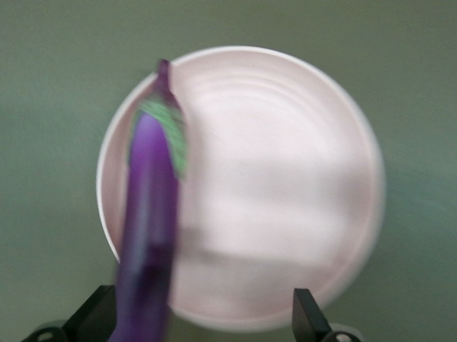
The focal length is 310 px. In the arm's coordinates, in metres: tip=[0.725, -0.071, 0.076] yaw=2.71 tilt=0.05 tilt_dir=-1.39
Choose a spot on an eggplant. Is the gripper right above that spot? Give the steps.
Eggplant: at (149, 242)
Spot straight below the gripper: (213, 266)
Gap right in the image: about -0.037 m
Gap up in the image: about 0.029 m
Image right, in the arm's axes = (cos(yaw), sin(yaw)) = (cos(2.71), sin(2.71)) = (-0.908, 0.418)
Image up, in the arm's axes = (-sin(yaw), cos(yaw)) = (-0.418, -0.908)
Move = gap right * image right + gap up * image up = -0.037 * (-0.908, 0.418) + 0.029 * (-0.418, -0.908) = (0.021, -0.042) m
New position = tip + move = (0.725, -0.071) + (0.021, -0.042) = (0.746, -0.113) m
Distance to move = sqrt(0.021^2 + (-0.042)^2) = 0.047 m
Lined up (within 0.02 m)? 0.047 >= 0.02, so no
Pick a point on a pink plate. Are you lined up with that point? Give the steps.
Pink plate: at (285, 196)
Spot straight below the gripper: (213, 266)
Gap right in the image: about 0.056 m
Gap up in the image: about 0.053 m
Image right, in the arm's axes = (cos(yaw), sin(yaw)) = (cos(2.71), sin(2.71)) = (-0.908, 0.418)
Image up, in the arm's axes = (-sin(yaw), cos(yaw)) = (-0.418, -0.908)
Move = gap right * image right + gap up * image up = 0.056 * (-0.908, 0.418) + 0.053 * (-0.418, -0.908) = (-0.073, -0.025) m
New position = tip + move = (0.725, -0.071) + (-0.073, -0.025) = (0.652, -0.096) m
Distance to move = sqrt((-0.073)^2 + (-0.025)^2) = 0.077 m
Lined up (within 0.02 m)? 0.077 >= 0.02, so no
